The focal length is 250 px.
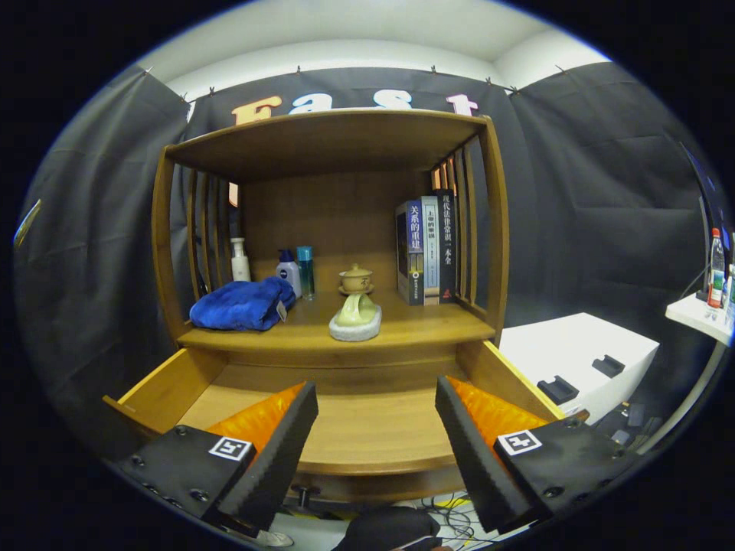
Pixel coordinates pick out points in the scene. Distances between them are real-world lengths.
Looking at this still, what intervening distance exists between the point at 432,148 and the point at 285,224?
0.465 metres

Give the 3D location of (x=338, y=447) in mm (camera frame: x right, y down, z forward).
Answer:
(-44, 270, 265)

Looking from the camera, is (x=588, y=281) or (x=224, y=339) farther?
(x=588, y=281)

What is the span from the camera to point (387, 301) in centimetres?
58.7

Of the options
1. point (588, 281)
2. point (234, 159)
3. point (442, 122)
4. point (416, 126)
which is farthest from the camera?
point (588, 281)

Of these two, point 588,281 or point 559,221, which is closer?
point 588,281

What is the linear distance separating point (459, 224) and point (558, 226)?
0.960 metres

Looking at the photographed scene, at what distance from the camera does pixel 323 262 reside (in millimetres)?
715

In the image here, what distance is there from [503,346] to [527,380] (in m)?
0.384

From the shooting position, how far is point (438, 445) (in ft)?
0.838

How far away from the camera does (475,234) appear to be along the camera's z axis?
1.434 ft

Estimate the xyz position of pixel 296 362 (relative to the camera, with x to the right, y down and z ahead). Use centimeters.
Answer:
(-15.1, 20.8, 48.5)

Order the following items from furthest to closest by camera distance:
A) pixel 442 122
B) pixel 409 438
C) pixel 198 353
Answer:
pixel 198 353 > pixel 442 122 > pixel 409 438

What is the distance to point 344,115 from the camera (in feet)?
1.017

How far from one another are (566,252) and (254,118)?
1.739 m

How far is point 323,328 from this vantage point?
425 mm

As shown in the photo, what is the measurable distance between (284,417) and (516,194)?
4.277ft

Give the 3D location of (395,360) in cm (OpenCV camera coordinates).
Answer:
(5.7, 19.9, 48.7)

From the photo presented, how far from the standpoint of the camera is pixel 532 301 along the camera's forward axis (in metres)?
1.098

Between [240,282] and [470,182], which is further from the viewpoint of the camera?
[240,282]

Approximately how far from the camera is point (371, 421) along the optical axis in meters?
0.323

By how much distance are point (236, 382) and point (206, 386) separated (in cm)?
6.9

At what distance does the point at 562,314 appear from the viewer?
1000mm
